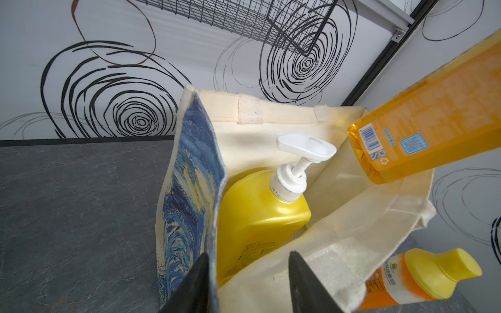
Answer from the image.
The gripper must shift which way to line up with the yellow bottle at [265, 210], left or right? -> right
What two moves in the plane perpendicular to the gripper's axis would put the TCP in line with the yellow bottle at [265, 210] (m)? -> right 0.017, then down 0.040
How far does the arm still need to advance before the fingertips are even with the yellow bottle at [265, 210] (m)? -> 0.078
